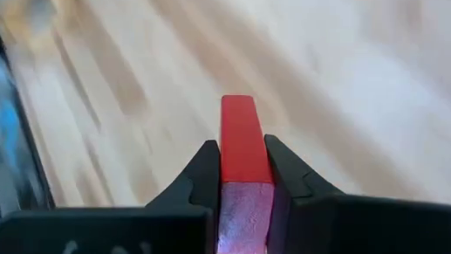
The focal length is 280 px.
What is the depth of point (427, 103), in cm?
25.4
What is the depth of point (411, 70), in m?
0.27
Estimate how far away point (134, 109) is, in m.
0.43
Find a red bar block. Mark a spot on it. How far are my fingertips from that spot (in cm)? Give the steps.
Where the fingertips would meet: pixel (231, 152), depth ≈ 10.9 cm
Red bar block: pixel (248, 186), depth ≈ 7.6 cm
Ahead = object depth - fingertip depth = 7.6 - 10.9 = -3.3 cm
Right of the fingertips ≈ 0.1 cm
Down from the fingertips ≈ 0.4 cm
Distance = √(ahead² + right² + down²) = √((-3.3)² + 0.1² + 0.4²) = 3.3 cm
